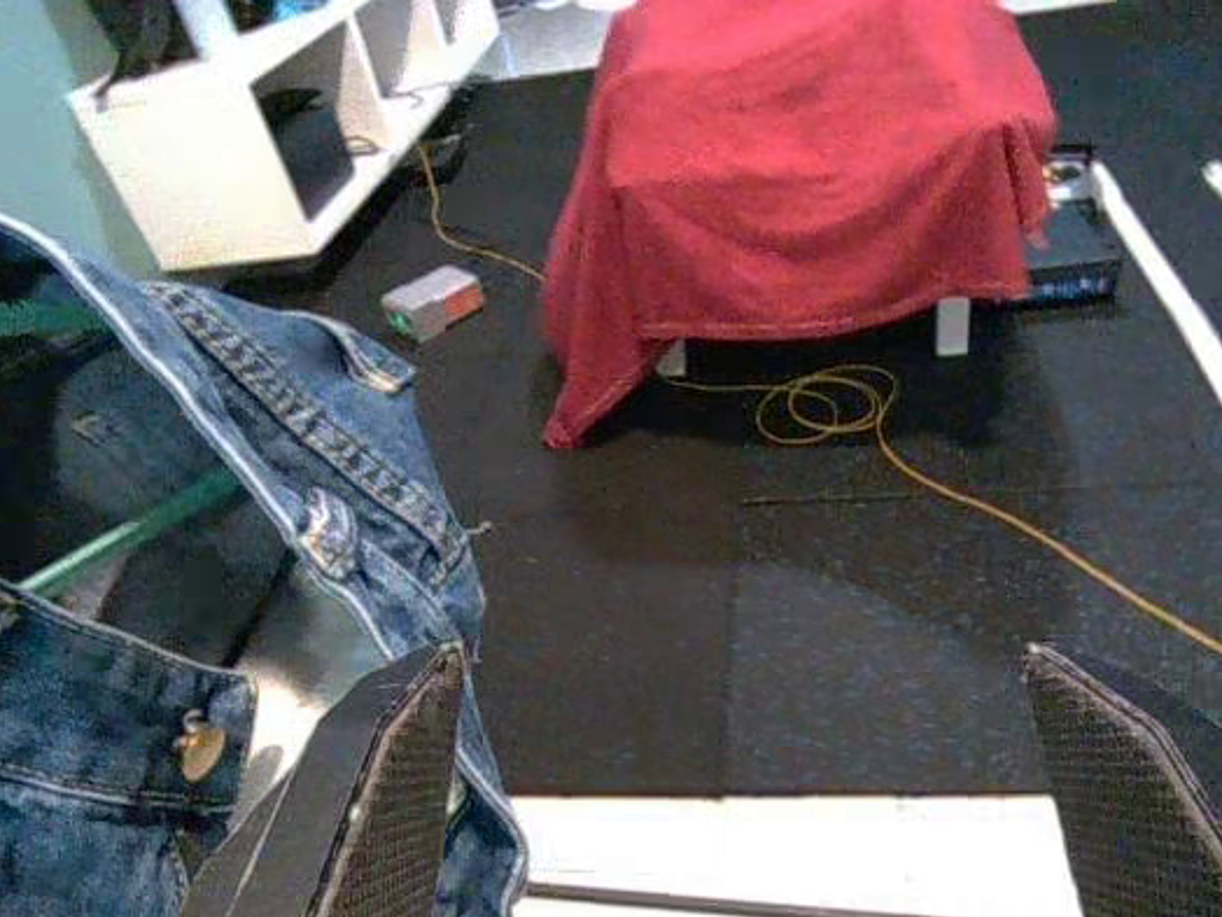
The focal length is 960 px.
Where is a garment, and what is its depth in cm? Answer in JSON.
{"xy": [801, 169], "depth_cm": 111.5}
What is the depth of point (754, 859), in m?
0.934
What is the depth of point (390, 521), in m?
0.320
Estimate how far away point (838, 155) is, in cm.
111.2
